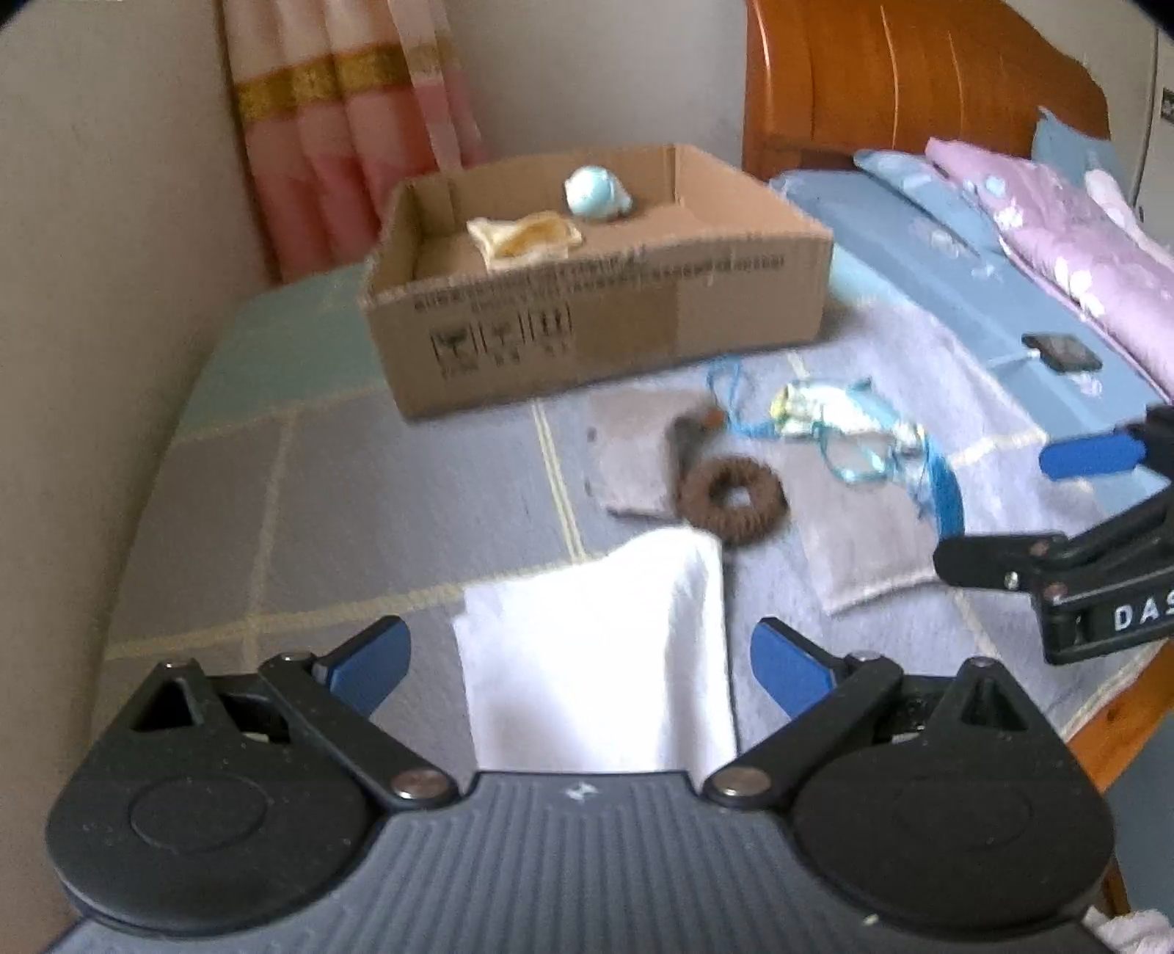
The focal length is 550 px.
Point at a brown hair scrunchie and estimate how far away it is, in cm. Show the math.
Position in the image: (703, 492)
Opposite edges: (687, 472), (777, 522)
Span in the image = √((777 - 687)² + (522 - 472)²) = 103 px
Actual span ≈ 4.3 cm
Depth = focal length × actual span / span in the image = 550 × 4.3 / 103 = 23.0 cm
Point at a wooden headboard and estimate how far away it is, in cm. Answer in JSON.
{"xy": [841, 78], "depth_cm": 81.8}
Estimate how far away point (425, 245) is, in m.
0.429
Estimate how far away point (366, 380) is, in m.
0.320
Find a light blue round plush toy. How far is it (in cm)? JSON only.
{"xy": [596, 197], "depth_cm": 40.6}
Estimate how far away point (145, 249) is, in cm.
30.4
